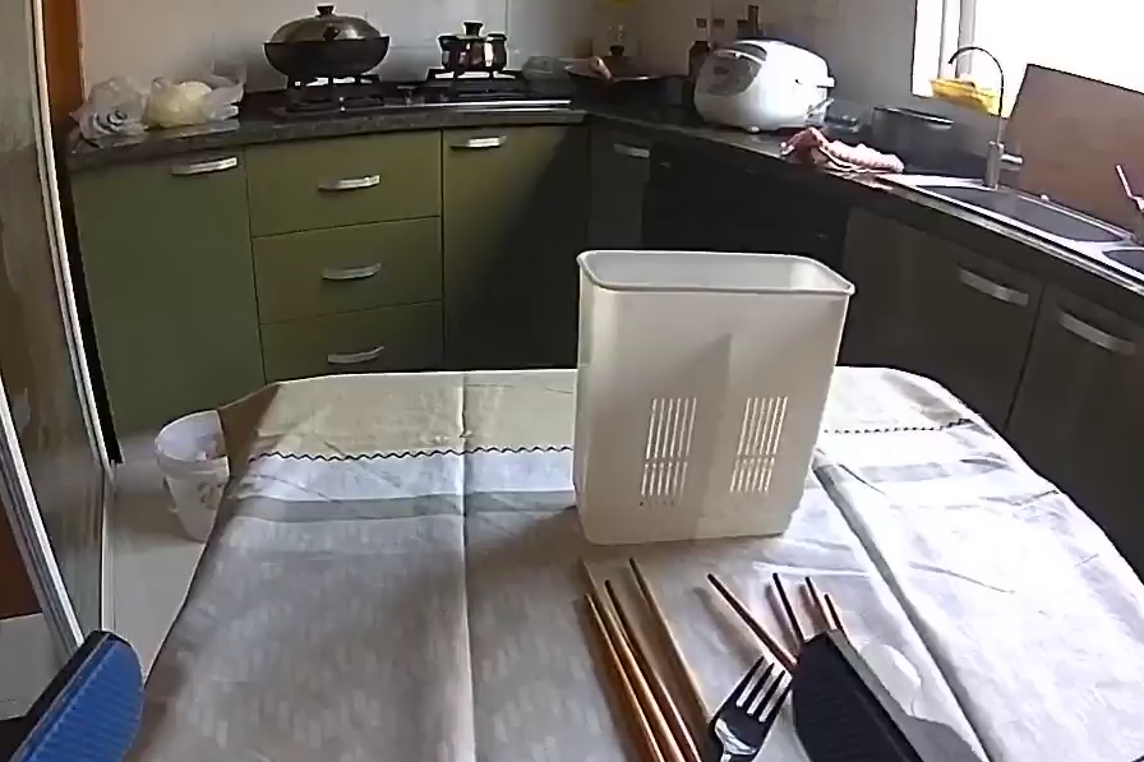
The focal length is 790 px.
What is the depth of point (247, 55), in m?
1.989
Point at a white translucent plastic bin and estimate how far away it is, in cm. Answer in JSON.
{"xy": [701, 355], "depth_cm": 38.2}
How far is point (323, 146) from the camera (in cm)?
168.1
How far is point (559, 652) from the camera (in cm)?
36.9
